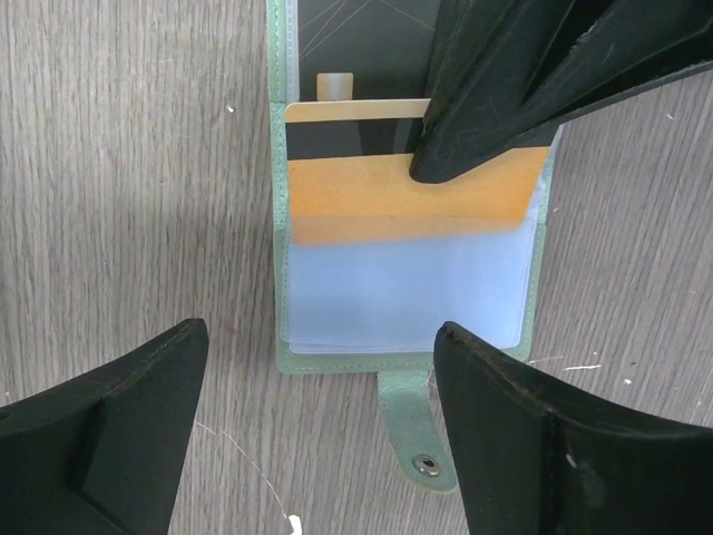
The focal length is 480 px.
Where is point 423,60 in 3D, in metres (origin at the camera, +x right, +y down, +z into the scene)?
(0.020, -0.063, 0.150)

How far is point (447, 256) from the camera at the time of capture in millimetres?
179

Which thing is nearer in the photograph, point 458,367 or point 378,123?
point 458,367

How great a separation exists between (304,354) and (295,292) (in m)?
0.026

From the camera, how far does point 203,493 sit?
0.202 meters

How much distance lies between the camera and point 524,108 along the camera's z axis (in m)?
0.134

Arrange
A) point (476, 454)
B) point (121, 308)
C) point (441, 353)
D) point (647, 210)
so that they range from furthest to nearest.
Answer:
point (647, 210) → point (121, 308) → point (441, 353) → point (476, 454)

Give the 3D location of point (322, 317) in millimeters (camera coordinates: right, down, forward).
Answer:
(-13, 18, 179)

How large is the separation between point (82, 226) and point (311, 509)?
154 millimetres

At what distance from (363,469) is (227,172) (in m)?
0.140

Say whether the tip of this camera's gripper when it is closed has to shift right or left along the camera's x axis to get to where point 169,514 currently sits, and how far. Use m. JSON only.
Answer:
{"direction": "left", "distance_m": 0.034}

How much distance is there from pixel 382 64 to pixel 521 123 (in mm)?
45

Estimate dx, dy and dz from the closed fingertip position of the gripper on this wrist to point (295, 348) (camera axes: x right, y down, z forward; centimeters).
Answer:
(-1.1, 1.1, 3.3)

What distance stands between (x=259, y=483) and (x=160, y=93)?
16.1 centimetres

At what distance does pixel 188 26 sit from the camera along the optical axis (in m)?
0.150

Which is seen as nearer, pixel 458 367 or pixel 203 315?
pixel 458 367

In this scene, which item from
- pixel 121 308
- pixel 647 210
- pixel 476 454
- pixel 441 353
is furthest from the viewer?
pixel 647 210

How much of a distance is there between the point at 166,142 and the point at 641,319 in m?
0.204

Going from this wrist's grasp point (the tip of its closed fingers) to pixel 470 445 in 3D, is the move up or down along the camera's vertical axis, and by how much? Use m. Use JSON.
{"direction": "down", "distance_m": 0.022}

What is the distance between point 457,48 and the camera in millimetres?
127

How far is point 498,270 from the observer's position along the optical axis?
184 mm

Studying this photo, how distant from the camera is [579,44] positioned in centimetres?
11.6

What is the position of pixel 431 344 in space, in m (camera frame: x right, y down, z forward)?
(0.029, 0.030, 0.189)

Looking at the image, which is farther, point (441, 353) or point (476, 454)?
point (441, 353)

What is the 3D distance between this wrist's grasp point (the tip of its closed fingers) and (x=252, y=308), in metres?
0.043

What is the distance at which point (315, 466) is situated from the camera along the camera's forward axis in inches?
8.18

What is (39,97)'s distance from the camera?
14.8 cm
